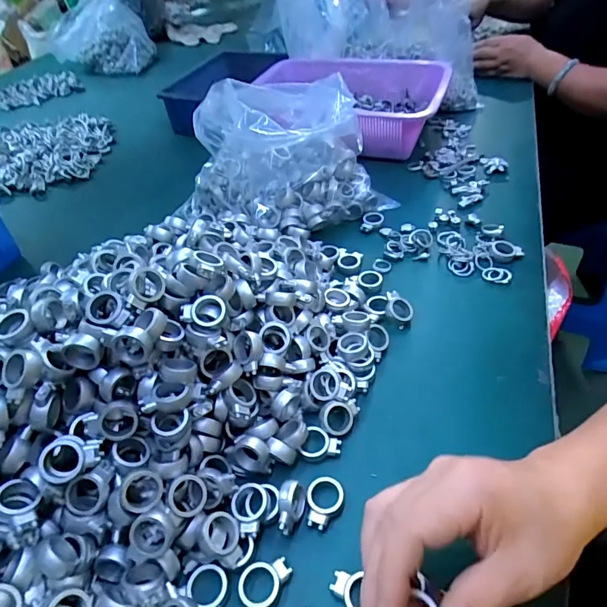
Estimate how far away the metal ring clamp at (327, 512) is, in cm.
31.1
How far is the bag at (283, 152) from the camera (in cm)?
51.5
